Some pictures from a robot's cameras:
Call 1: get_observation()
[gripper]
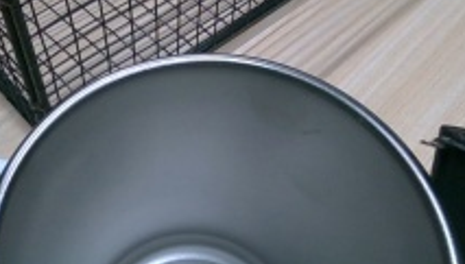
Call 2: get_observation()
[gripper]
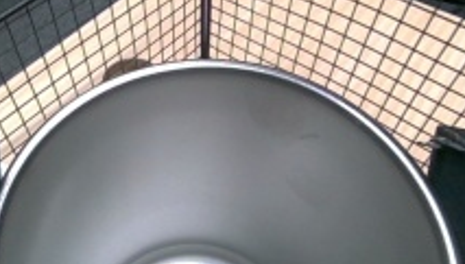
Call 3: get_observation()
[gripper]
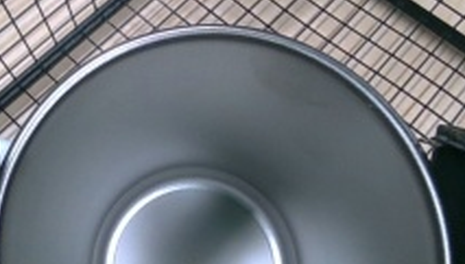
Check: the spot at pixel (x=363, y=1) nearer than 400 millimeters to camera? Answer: Yes
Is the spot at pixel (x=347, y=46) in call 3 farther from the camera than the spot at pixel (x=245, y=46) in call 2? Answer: No
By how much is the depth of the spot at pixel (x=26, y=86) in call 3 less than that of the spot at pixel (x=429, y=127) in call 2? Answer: 184 millimeters
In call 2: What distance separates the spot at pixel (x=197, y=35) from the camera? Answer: 452 millimeters
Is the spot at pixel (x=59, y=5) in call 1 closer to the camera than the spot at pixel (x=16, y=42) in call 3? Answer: No
